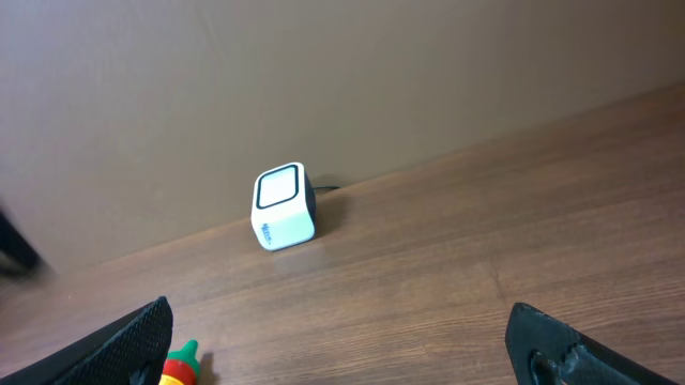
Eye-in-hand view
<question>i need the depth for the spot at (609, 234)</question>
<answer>Approx. 32.7cm</answer>
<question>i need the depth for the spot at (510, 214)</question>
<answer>Approx. 40.7cm</answer>
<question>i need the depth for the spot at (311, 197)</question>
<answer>Approx. 57.5cm</answer>
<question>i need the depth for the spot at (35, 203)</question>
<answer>Approx. 71.1cm</answer>
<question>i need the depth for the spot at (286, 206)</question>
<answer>Approx. 51.0cm</answer>
